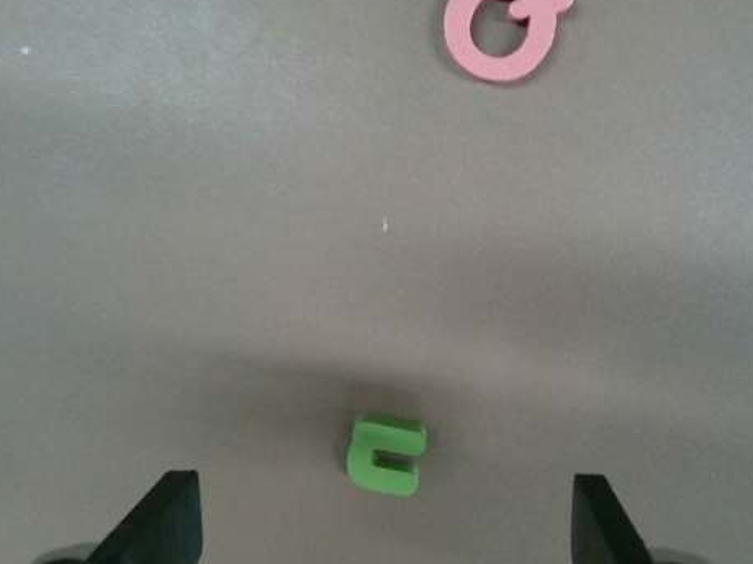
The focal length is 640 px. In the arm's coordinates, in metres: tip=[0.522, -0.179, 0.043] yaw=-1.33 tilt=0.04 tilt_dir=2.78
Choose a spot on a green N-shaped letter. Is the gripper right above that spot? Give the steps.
Green N-shaped letter: pixel (378, 435)
Where the gripper would land: (397, 444)
Error right in the picture ≈ -0.005 m
Error up in the picture ≈ 0.003 m
Picture right, in the arm's axes = (cos(yaw), sin(yaw)) = (cos(-1.33), sin(-1.33)) = (0.238, -0.971)
Picture up, in the arm's axes = (-sin(yaw), cos(yaw)) = (0.971, 0.238)
Move = error right * picture right + error up * picture up = -0.005 * (0.238, -0.971) + 0.003 * (0.971, 0.238) = (0.002, 0.006) m
New position = tip + move = (0.522, -0.179) + (0.002, 0.006) = (0.524, -0.173) m
Distance to move = sqrt(0.002^2 + 0.006^2) = 0.006 m
Lined up (within 0.02 m)? 0.006 < 0.02, so yes
